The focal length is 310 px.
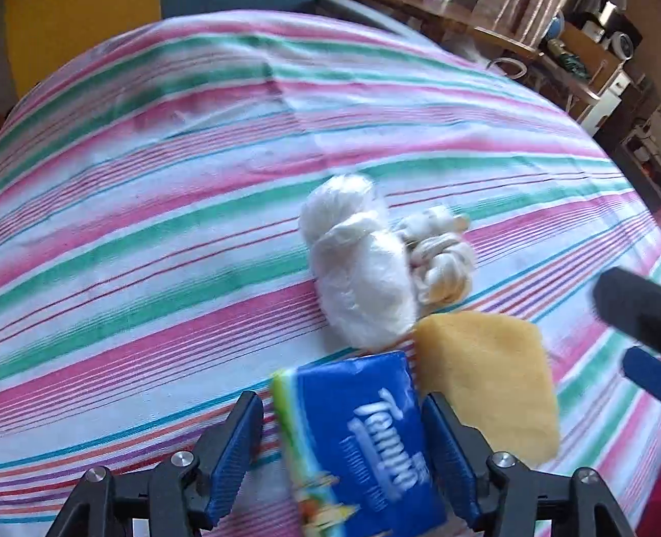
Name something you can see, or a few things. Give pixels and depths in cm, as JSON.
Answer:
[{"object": "tissue pack", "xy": [362, 452], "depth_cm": 9.1}]

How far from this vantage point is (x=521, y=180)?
23.6cm

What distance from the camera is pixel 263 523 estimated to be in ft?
0.302

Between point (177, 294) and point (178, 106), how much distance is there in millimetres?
159

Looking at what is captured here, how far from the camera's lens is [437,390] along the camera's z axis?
0.358 ft

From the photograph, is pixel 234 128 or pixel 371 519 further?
pixel 234 128

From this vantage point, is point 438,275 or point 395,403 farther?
point 438,275

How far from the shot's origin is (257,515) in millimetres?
94

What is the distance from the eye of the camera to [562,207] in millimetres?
232

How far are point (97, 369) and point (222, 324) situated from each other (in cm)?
6.8

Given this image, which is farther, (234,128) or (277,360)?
(234,128)

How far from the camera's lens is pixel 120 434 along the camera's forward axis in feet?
0.328

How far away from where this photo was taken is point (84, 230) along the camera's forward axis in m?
0.148

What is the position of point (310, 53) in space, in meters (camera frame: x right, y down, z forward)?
(-0.021, -0.214, 0.256)

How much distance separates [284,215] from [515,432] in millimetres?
154

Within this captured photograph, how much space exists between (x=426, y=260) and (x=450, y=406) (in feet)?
0.242

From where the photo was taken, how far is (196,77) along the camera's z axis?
0.205 m

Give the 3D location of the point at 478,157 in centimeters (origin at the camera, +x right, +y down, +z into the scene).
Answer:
(12.4, -9.9, 23.7)
